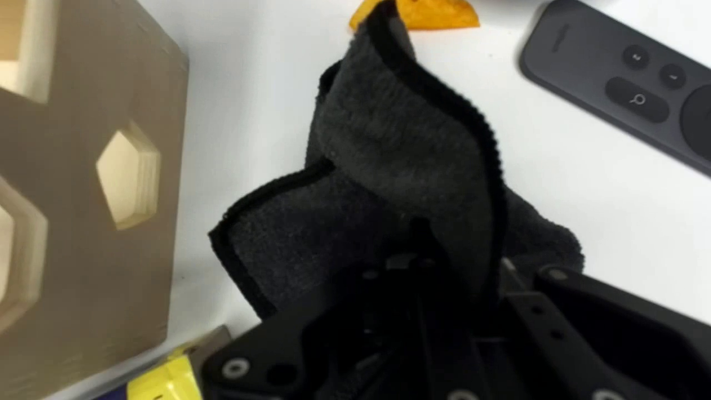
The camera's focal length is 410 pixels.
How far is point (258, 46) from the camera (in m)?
0.21
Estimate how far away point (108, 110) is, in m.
0.14
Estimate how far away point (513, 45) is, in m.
0.21
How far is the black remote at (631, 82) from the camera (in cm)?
20.5
